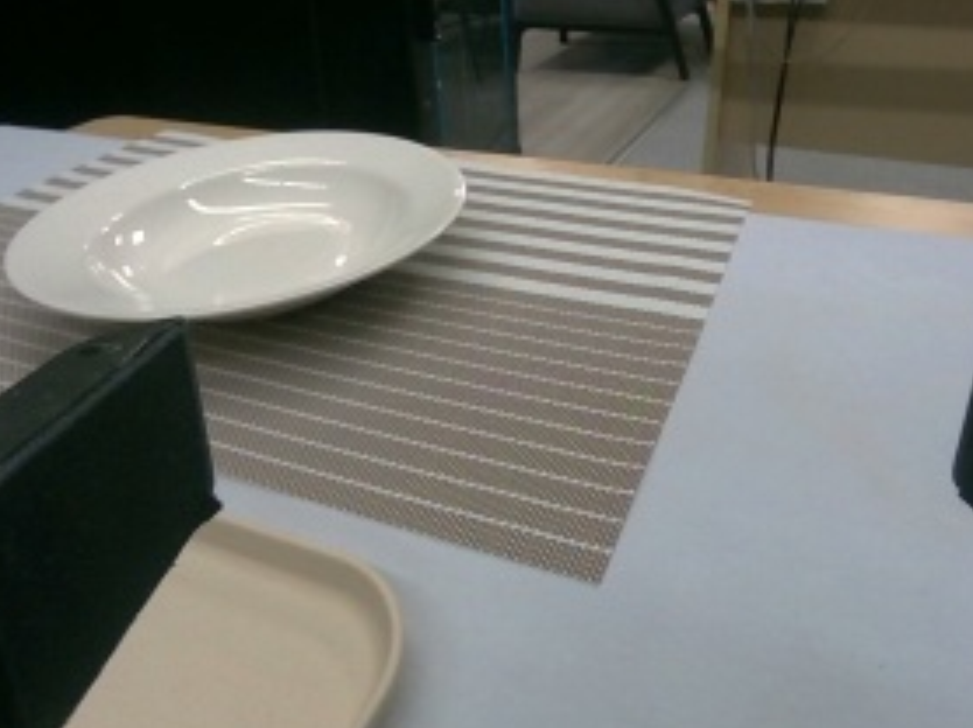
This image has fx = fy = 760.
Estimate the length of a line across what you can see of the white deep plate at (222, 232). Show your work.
Real span: about 20.7 cm
Opposite edges: (4, 262), (465, 196)
Span in the image = sqrt((465 - 4)^2 + (262 - 196)^2) = 466 px
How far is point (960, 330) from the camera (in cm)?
31.8
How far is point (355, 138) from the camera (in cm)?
44.9
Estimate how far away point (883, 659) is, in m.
0.195
